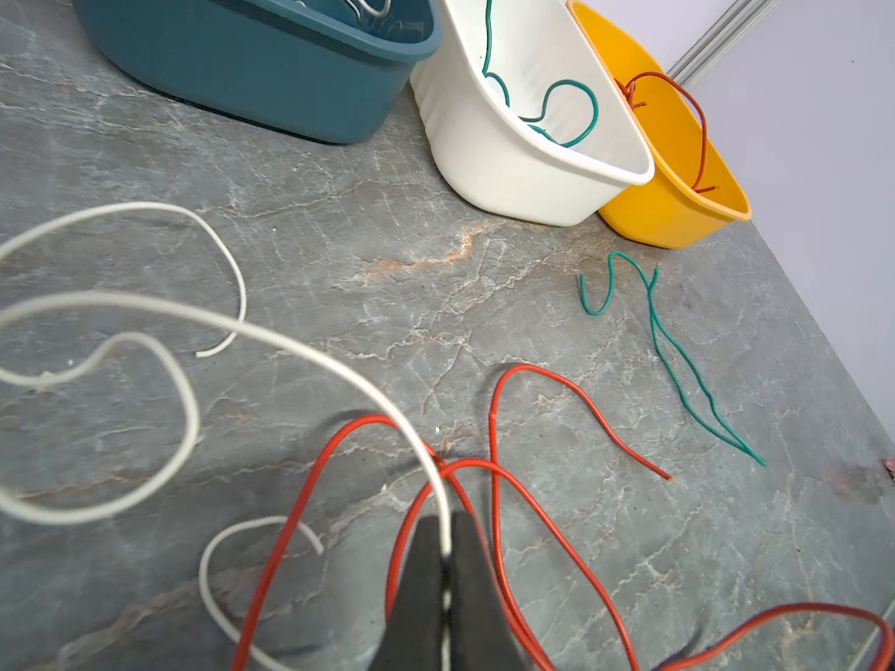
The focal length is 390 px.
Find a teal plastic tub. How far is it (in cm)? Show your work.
Location: (256, 45)
Edges: (107, 56), (427, 56)
Apparent span = 427 - 107 = 320 px
Physical span ≈ 13.4 cm
Depth = focal length × physical span / apparent span = 390 × 13.4 / 320 = 16.3 cm
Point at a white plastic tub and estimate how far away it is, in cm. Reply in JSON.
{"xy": [524, 178], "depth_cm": 23.2}
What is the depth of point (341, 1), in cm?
28.8
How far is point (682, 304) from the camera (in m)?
0.357
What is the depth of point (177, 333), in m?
0.141
